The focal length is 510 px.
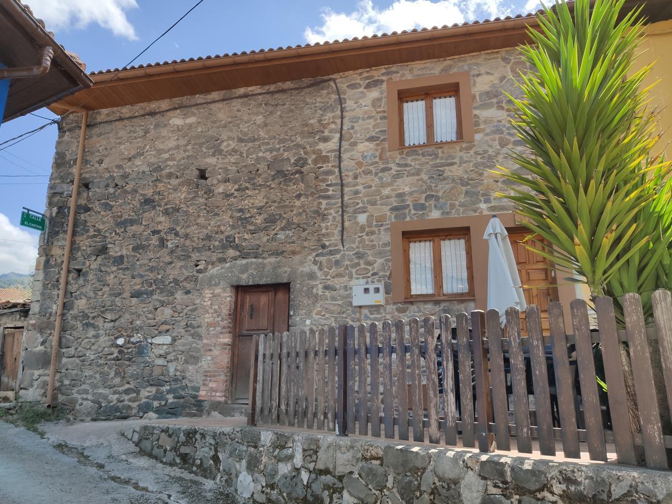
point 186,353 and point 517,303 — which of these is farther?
point 186,353

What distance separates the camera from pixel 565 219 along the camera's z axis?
10.2 feet

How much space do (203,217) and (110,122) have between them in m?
2.88

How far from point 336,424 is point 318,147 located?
511 cm

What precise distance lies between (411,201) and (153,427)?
4.60 metres

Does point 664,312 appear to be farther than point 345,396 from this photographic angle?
No

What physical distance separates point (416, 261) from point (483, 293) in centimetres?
108

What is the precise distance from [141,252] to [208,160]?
6.35ft

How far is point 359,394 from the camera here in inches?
157

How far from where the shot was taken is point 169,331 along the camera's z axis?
823 centimetres

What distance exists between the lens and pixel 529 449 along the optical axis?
299 cm

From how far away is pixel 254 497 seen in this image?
14.3 ft

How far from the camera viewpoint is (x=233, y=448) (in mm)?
4790

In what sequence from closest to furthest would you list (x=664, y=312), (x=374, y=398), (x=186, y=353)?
(x=664, y=312) → (x=374, y=398) → (x=186, y=353)

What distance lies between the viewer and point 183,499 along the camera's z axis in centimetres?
438

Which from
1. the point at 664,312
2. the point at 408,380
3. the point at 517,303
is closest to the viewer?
the point at 664,312

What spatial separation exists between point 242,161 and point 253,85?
4.54ft

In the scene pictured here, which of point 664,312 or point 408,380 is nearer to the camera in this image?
point 664,312

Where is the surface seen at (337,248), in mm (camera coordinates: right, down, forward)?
(26, -60, 7754)

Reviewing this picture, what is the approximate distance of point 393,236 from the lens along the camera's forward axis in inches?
295

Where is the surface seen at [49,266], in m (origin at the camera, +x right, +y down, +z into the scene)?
(-5.06, 0.26, 9.02)

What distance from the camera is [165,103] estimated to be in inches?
364

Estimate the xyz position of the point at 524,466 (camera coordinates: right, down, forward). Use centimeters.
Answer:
(104, 118, 282)
